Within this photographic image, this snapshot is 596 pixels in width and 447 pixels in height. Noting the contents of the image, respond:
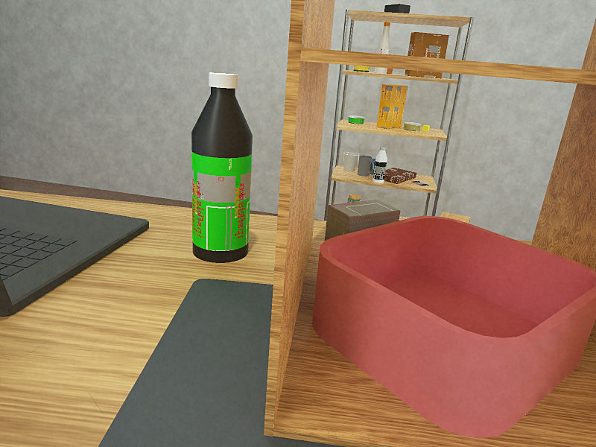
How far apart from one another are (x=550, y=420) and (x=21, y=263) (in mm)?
480

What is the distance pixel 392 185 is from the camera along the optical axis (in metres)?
2.219

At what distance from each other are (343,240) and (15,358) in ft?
0.898

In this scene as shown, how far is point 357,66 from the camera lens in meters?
2.218

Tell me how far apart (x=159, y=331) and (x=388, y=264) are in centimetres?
23.0

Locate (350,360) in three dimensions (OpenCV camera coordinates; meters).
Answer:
(0.041, 0.107, 0.342)

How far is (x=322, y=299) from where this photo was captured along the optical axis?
1.178 feet

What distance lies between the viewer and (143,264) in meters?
0.481

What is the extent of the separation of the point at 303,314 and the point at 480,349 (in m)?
0.176

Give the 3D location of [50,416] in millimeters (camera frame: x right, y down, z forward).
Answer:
(-157, 123, 277)

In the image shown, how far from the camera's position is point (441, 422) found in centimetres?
28.4

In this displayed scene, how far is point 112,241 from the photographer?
0.502 meters

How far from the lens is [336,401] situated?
30.0 cm

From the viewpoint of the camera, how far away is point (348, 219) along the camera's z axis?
0.421 meters

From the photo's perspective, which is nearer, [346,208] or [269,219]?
[346,208]

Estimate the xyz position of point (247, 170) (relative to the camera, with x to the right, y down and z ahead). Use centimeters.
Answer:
(-5.5, -5.9, 48.1)

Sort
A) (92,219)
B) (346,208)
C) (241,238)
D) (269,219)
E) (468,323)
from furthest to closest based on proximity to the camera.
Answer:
(269,219)
(92,219)
(241,238)
(346,208)
(468,323)

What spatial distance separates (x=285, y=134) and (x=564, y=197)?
1.291 feet

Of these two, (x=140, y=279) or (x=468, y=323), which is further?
(x=140, y=279)

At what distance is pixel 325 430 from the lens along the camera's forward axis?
10.85 inches

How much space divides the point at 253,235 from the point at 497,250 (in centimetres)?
29.9

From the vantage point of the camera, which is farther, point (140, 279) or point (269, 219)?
point (269, 219)

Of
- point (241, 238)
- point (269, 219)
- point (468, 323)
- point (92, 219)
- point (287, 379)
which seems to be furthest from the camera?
point (269, 219)
